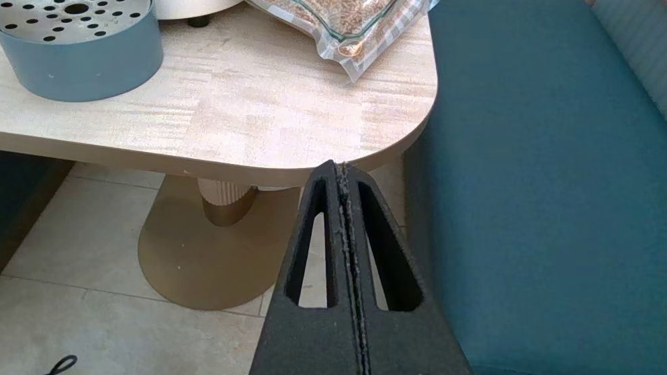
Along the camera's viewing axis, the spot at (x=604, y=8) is 1.26 m out.
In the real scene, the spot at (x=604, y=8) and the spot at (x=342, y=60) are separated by 1.24 m, point to point.
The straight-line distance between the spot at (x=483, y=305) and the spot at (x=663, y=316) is 0.25 m.
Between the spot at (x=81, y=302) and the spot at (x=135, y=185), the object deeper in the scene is the spot at (x=135, y=185).
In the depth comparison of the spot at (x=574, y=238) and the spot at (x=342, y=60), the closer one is the spot at (x=342, y=60).
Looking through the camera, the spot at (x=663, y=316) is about 0.60 m away.
